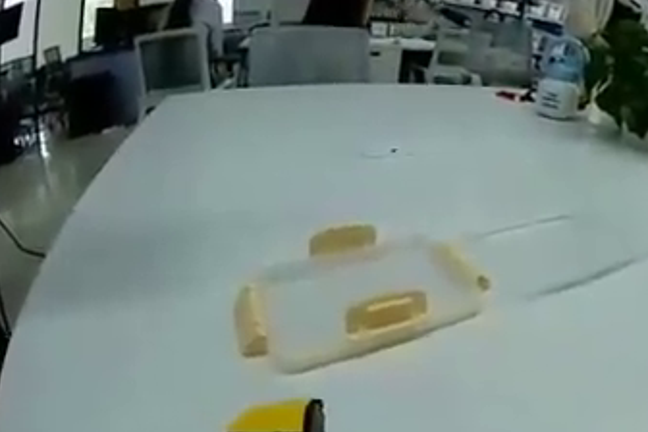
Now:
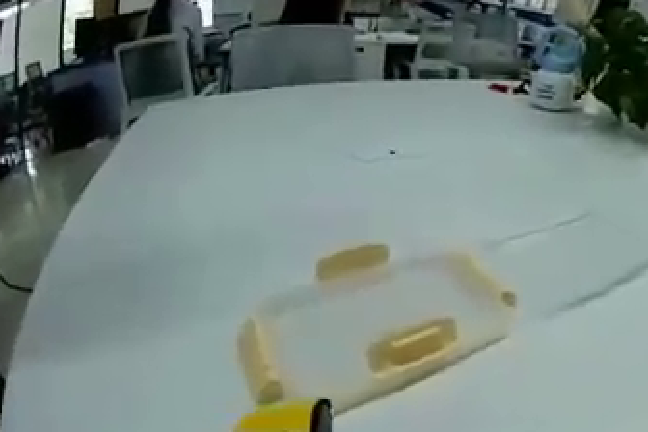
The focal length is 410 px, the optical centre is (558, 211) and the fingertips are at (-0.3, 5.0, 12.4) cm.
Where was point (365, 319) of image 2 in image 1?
[347, 289]
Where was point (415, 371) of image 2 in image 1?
[388, 336]
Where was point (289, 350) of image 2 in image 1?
[277, 311]
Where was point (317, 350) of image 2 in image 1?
[303, 313]
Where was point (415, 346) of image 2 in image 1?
[387, 312]
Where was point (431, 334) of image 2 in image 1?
[402, 304]
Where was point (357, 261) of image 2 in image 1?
[347, 241]
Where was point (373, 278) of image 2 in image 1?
[360, 257]
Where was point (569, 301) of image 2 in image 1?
[543, 289]
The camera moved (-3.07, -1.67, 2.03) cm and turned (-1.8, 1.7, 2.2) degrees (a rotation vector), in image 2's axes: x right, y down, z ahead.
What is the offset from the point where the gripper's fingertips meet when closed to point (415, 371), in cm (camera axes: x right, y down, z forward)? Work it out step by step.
Same point in image 1: (388, 336)
Lens distortion: noticeable, but triangulation still works here
With the camera's turn undone = (388, 336) rotated by (1.8, -1.7, -2.2) degrees = (380, 330)
Parallax in y = 330 - 371 = -41 px
Pixels from centre = 330 - 211 = 119 px
Depth = (focal length * move down - pixels from centre * move ahead) / parallax = (410 * (-1.67) - 119 * 2.03) / (-41) = (-684.7 - 241.57) / (-41) = -926.27 / (-41) = 22.6 cm
Right of the camera ≈ -8.7 cm
Down from the camera ≈ 9.7 cm
Offset = (right, down, depth) - fingertips = (-8.7, 9.7, 22.6) - (-0.3, 5.0, 12.4) = (-8.4, 4.7, 10.2) cm
Between the fingers? no
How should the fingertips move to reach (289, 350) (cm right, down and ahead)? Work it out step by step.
Same point in image 1: (277, 311)
Lens distortion: too large to triangulate
Estimated depth ≈ 21.6 cm
Right of the camera ≈ -17.8 cm
Down from the camera ≈ 9.2 cm
Offset = (right, down, depth) - fingertips = (-17.8, 9.2, 21.6) - (-0.3, 5.0, 12.4) = (-17.5, 4.2, 9.2) cm
Between the fingers? no
